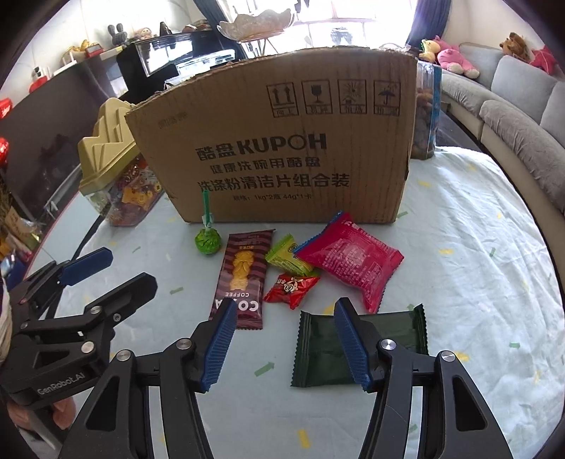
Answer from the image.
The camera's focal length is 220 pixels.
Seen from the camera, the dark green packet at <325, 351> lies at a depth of 0.128 metres.
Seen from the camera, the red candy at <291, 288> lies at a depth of 0.148 metres.
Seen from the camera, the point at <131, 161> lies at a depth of 0.240 metres.
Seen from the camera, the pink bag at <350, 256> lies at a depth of 0.146 metres.
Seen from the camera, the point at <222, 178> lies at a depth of 0.177 metres.
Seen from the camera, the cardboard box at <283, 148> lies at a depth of 0.145 metres.
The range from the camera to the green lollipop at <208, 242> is 0.195 metres.
